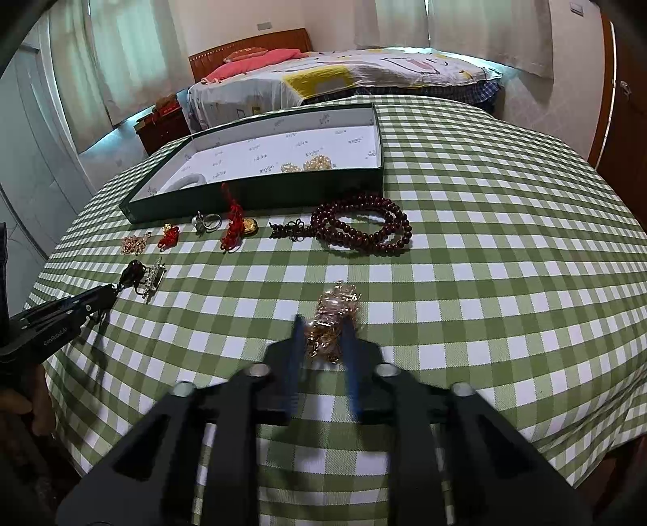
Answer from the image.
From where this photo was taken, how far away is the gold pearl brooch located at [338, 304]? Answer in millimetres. 134
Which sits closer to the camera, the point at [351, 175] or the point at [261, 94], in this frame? point at [351, 175]
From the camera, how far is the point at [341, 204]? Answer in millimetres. 199
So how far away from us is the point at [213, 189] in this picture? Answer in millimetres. 213
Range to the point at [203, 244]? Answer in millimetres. 209
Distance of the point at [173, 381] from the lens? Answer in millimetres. 126
